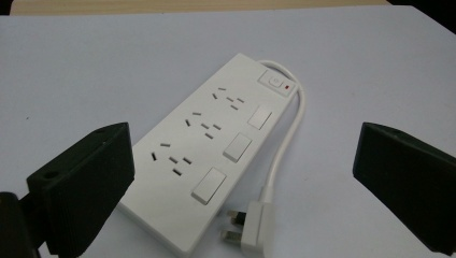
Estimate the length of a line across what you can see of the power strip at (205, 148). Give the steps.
Physical size: about 8.5 cm
Opposite edges: (161, 120), (242, 173)
Size in pixels = sqrt((242 - 161)^2 + (173 - 120)^2) = 97 px
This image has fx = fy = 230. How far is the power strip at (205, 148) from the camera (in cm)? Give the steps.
Depth = focal length * physical size / size in pixels = 230 * 8.5 / 97 = 20.2 cm
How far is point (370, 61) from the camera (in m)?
0.375
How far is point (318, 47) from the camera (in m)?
0.372
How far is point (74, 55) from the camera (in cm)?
27.1
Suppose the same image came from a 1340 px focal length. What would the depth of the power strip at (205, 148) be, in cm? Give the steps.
Depth = focal length * physical size / size in pixels = 1340 * 8.5 / 97 = 117.4 cm
